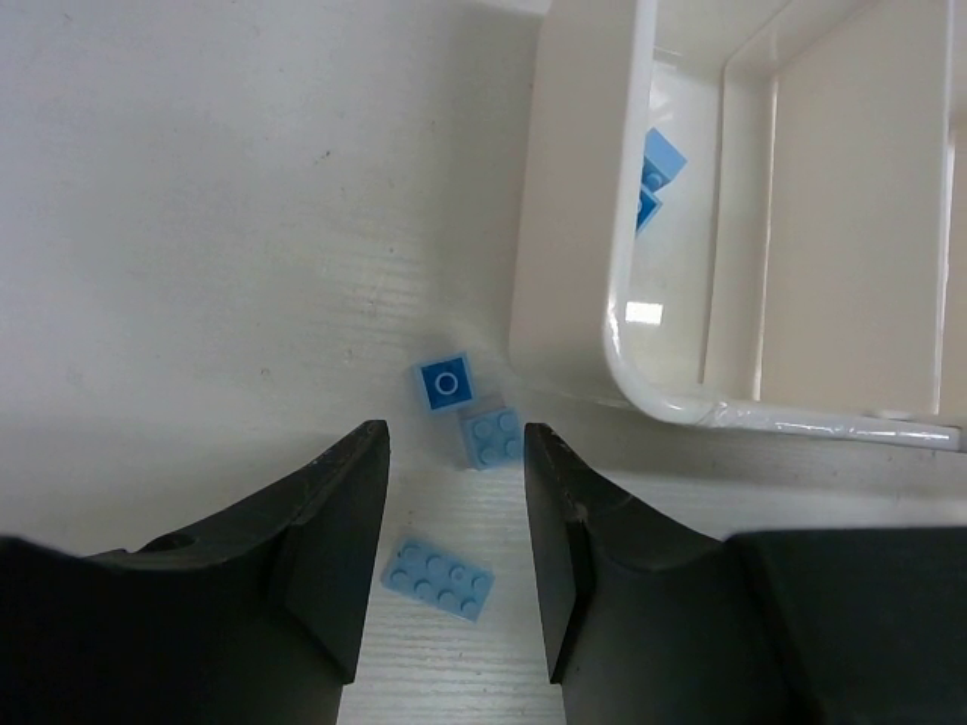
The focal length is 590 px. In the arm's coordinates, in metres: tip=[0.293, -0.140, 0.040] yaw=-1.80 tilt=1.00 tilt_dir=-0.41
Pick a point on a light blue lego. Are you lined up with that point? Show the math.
Light blue lego: at (444, 381)
Spot straight below the gripper: (437, 433)
Offset right in the picture ≈ 0.000 m
Offset up in the picture ≈ 0.016 m
Picture right, in the arm's axes = (cos(yaw), sin(yaw)) = (cos(-1.80), sin(-1.80)) = (-0.227, -0.974)
Picture up, in the arm's axes = (-sin(yaw), cos(yaw)) = (0.974, -0.227)
Move = offset right × picture right + offset up × picture up = 0.000 × (-0.227, -0.974) + 0.016 × (0.974, -0.227) = (0.016, -0.004) m
Goal = tip + move = (0.293, -0.140) + (0.016, -0.004) = (0.309, -0.144) m
Distance to move = √(0.016² + (-0.004)²) = 0.016 m
Lined up (within 0.02 m)? 0.016 < 0.02, so yes
